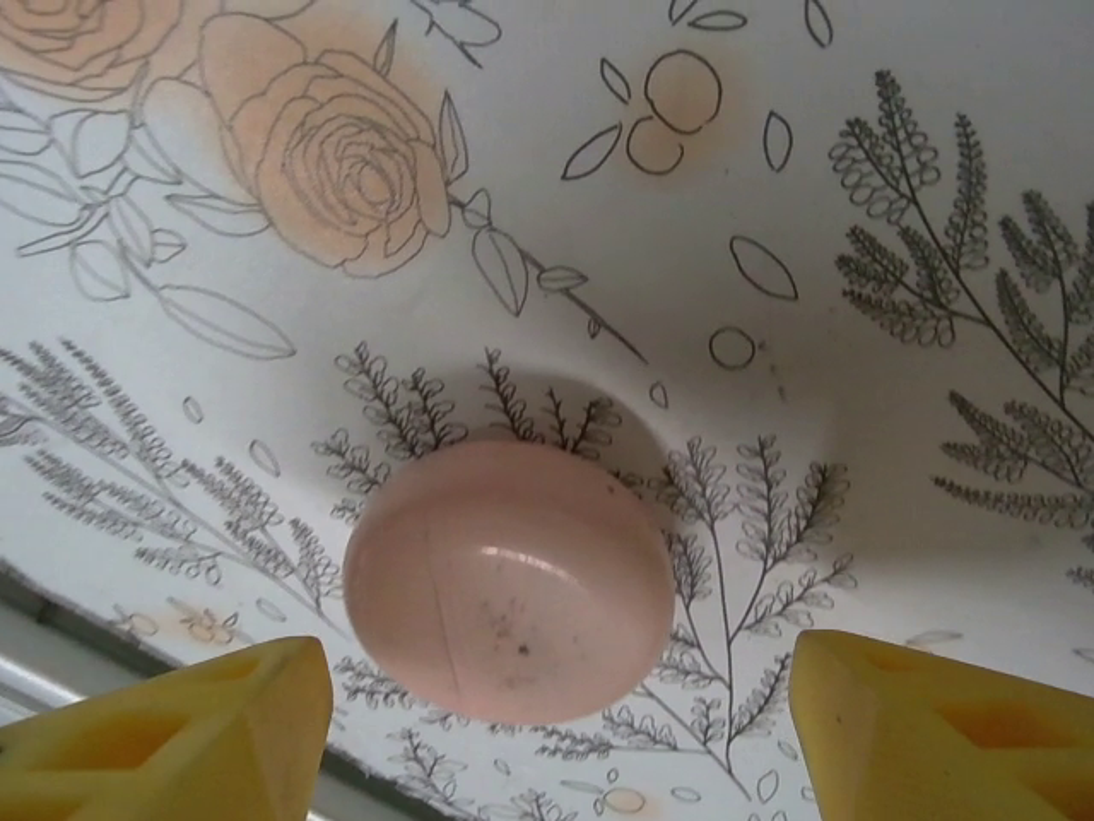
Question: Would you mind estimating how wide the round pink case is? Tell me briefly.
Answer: Around 4.7 cm, I'd say.

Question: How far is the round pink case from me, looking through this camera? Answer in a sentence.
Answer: Its depth is about 8.9 cm.

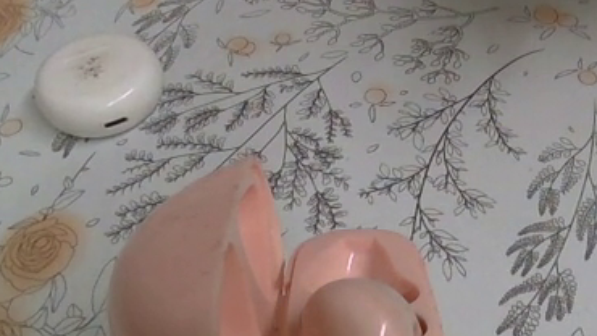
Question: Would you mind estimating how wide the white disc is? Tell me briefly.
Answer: Around 4.7 cm, I'd say.

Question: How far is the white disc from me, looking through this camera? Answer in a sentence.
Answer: Its depth is about 23.8 cm.

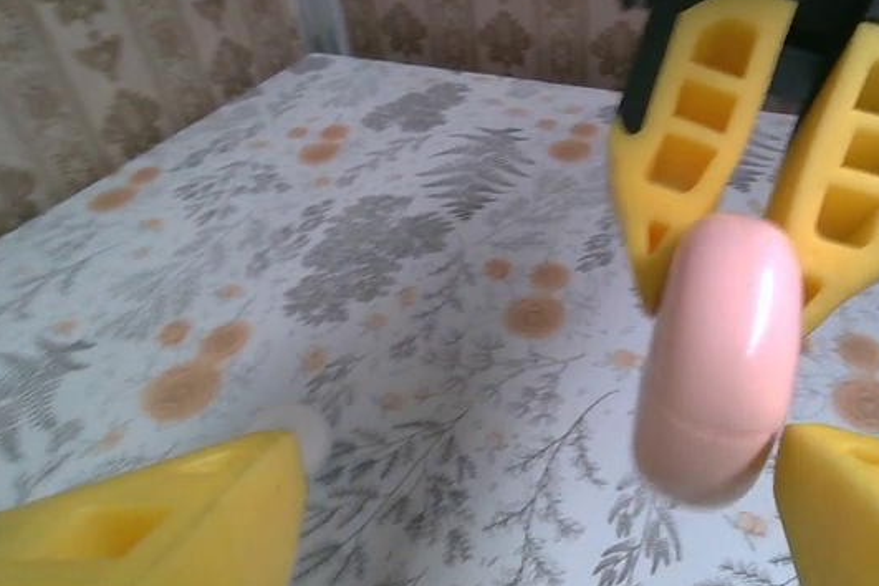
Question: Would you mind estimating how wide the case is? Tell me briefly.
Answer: Around 2.1 cm, I'd say.

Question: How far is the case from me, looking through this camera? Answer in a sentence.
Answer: Its depth is about 9.0 cm.

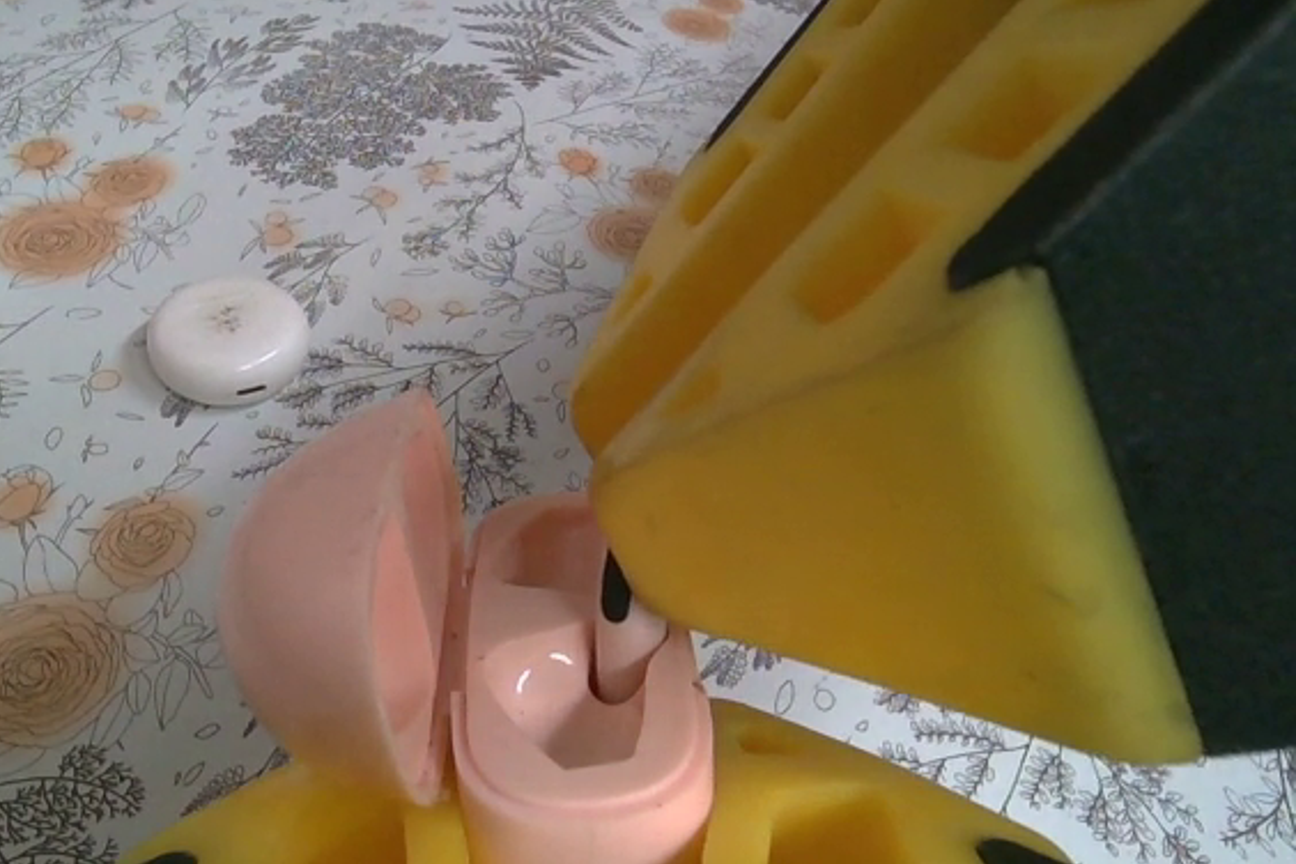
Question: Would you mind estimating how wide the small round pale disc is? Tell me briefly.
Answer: Around 5.0 cm, I'd say.

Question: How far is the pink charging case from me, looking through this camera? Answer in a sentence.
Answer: Its depth is about 6.2 cm.

